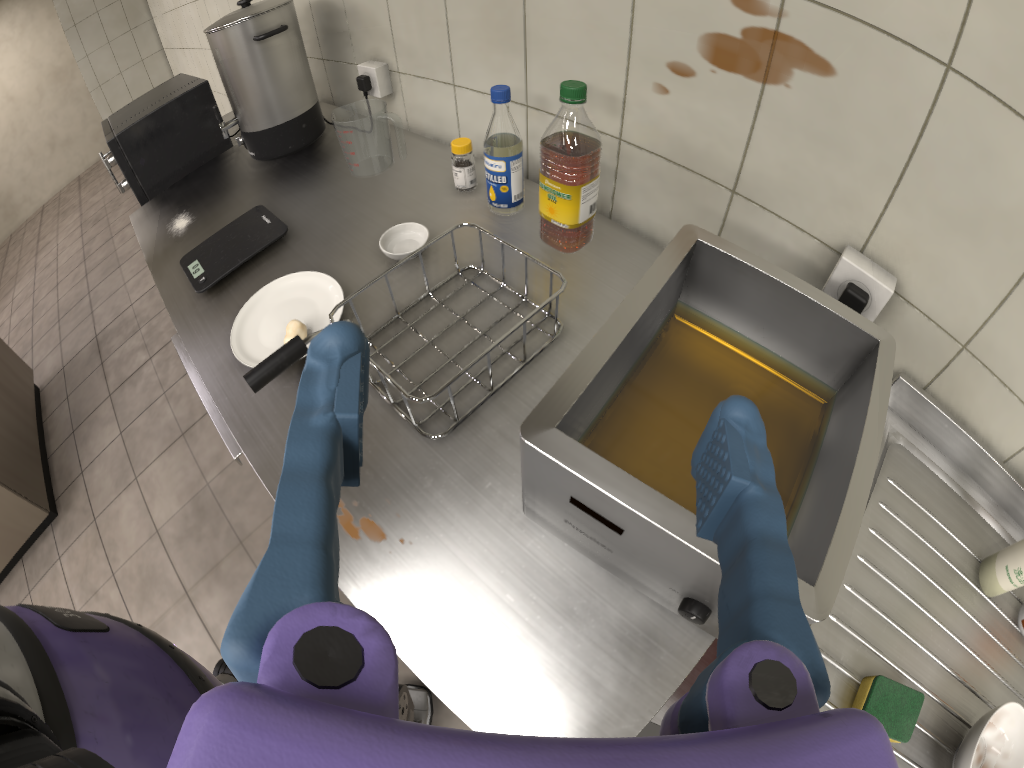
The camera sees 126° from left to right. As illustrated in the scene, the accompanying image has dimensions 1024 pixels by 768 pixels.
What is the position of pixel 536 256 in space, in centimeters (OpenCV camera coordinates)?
(4.0, -20.6, 73.4)

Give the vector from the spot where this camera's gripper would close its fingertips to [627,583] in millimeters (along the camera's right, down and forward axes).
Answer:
(109, 199, 302)

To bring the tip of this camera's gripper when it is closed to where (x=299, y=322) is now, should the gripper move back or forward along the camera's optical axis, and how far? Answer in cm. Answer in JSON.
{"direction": "forward", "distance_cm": 49.6}

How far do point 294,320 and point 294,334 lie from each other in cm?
2.5

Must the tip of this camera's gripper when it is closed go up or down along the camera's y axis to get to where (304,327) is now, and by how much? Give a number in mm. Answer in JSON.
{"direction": "up", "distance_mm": 87}

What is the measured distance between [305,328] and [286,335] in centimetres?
3.1

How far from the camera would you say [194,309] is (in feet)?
2.341

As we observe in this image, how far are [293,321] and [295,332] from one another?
2.1cm

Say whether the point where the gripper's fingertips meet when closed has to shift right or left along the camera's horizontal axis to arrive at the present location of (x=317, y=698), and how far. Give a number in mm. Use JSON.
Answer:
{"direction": "left", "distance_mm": 32}

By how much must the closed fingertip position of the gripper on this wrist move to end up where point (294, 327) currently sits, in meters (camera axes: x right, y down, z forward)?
(-0.326, -0.087, 0.491)

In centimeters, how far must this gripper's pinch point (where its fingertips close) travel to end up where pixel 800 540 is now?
34.0

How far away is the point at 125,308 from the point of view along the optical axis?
206.5 cm

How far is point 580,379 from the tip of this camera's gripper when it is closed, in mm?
229

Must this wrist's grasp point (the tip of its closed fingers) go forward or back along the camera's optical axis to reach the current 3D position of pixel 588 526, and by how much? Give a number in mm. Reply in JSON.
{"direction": "forward", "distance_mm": 246}

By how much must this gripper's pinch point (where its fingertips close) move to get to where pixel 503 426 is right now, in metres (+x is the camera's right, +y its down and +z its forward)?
(-0.019, 0.047, 0.431)

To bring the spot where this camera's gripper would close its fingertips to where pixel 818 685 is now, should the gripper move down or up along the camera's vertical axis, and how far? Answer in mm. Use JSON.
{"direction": "down", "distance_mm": 46}

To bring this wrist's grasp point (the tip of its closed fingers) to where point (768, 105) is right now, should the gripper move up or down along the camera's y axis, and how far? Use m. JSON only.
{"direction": "up", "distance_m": 0.351}

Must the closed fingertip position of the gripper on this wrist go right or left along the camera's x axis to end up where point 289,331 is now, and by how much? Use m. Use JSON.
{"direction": "left", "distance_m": 0.335}

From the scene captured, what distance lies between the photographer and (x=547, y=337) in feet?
2.100

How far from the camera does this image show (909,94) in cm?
30.3
